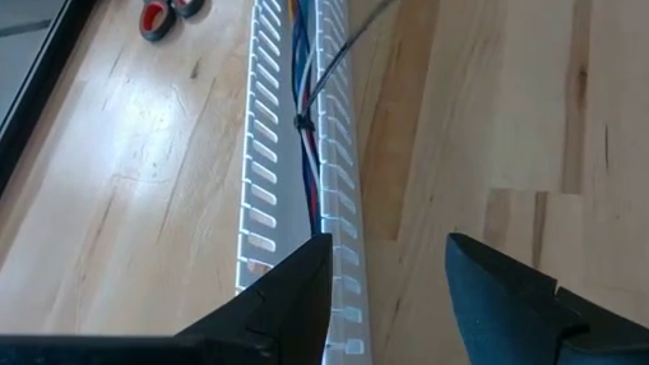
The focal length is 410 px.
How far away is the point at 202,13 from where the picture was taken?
1.283 feet

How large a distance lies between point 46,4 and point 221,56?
3326 millimetres

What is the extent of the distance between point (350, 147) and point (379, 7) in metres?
0.12

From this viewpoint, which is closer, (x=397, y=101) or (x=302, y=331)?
(x=302, y=331)

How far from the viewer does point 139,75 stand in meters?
0.40

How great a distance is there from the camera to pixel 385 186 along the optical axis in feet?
0.80

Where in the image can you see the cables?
(309, 89)

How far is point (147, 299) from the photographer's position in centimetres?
29.2

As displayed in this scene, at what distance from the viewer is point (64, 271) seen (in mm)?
341

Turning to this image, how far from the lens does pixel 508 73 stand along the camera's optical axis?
0.767 feet

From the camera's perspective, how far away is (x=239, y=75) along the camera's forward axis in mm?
335

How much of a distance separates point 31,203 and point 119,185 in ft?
0.37

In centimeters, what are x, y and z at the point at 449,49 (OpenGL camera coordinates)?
(8.0, 8.5, -25.8)

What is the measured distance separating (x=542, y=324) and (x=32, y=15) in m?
3.70

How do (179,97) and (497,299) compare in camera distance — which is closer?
(497,299)

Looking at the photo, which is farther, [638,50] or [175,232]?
[175,232]

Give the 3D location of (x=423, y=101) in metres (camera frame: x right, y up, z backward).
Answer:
(0.062, 0.050, -0.252)

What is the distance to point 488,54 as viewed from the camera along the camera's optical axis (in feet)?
0.80
